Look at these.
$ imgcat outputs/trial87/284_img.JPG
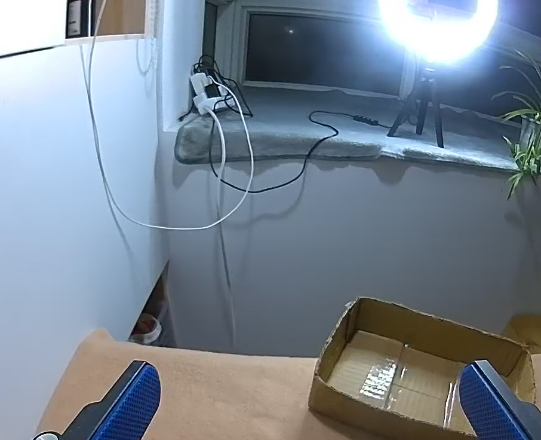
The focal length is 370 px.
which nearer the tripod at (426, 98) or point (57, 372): Point (57, 372)
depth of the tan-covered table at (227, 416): 36.9 centimeters
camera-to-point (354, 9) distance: 124.2 centimeters
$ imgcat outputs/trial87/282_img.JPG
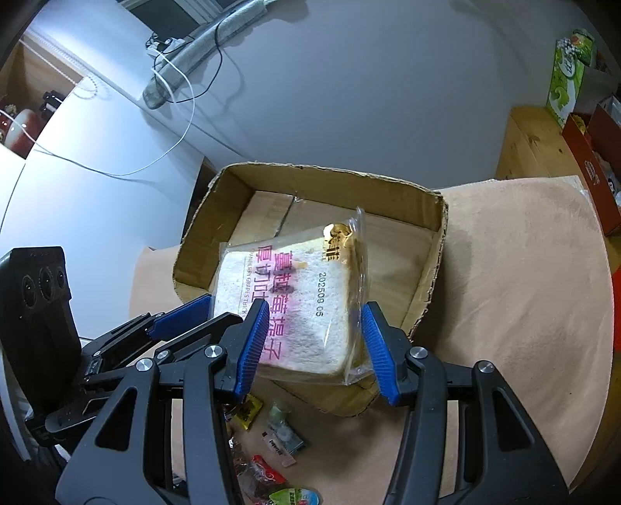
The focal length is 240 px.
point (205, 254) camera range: 28.8 centimeters
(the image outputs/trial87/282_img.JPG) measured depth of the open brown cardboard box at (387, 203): 19.5 centimeters
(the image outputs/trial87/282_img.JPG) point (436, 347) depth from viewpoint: 16.8 centimeters
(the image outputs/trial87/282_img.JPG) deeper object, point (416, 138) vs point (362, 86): Point (416, 138)
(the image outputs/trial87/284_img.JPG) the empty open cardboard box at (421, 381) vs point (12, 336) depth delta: 9.5 centimeters
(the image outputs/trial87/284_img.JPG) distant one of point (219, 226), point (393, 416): Point (219, 226)
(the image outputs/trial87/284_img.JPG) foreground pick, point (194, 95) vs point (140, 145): Point (140, 145)
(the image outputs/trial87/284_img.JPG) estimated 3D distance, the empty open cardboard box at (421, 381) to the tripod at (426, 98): 60.9 centimeters
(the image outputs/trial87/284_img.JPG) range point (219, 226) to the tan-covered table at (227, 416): 51.0 centimeters
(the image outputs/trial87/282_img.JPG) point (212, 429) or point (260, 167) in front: Point (212, 429)
